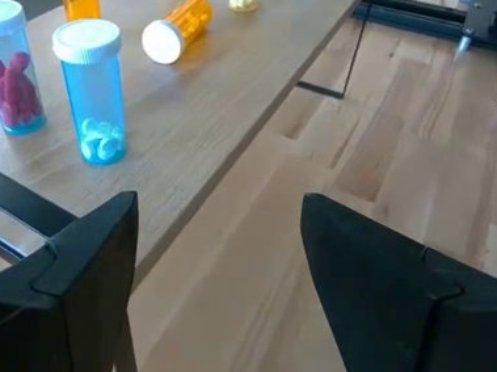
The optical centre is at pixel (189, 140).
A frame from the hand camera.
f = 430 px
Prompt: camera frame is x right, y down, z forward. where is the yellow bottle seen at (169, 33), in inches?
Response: [-0.5, -2.6, 10.3]

